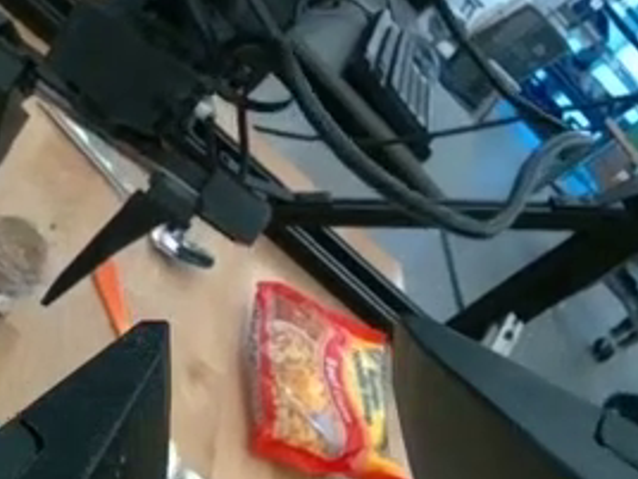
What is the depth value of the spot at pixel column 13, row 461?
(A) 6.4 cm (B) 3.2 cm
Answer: (A)
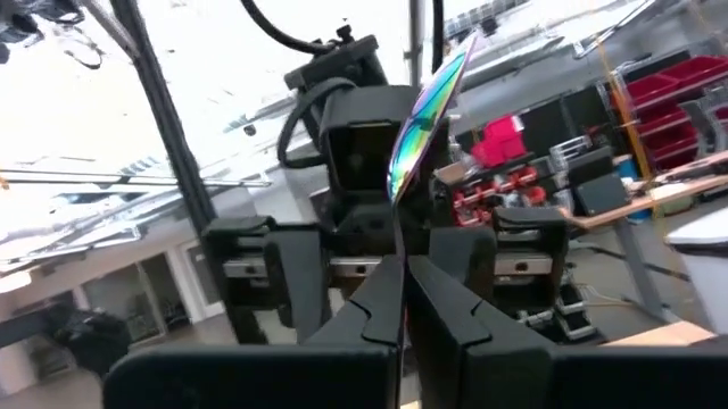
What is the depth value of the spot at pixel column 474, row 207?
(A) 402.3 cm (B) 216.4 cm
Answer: (B)
